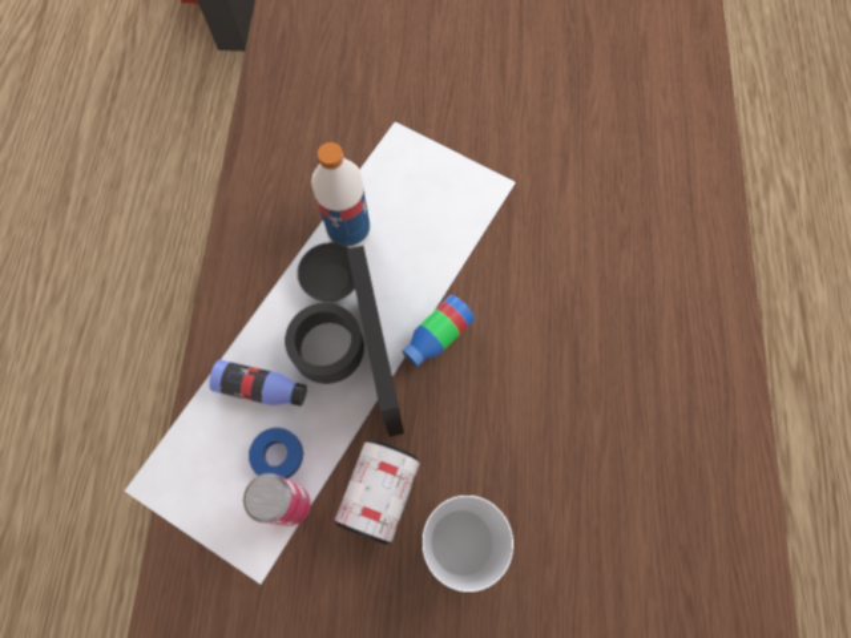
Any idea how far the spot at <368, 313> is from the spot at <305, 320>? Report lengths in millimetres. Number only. 172
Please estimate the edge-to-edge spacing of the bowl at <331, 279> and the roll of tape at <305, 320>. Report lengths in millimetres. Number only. 8
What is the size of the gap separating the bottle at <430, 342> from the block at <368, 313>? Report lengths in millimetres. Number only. 20
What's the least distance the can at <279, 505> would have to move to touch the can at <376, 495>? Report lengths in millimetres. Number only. 40
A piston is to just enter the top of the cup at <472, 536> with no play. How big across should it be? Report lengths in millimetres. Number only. 96
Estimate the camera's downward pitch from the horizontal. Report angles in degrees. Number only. 70
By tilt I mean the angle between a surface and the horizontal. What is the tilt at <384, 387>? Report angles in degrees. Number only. 0
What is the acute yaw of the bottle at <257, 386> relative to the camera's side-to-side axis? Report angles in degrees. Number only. 13
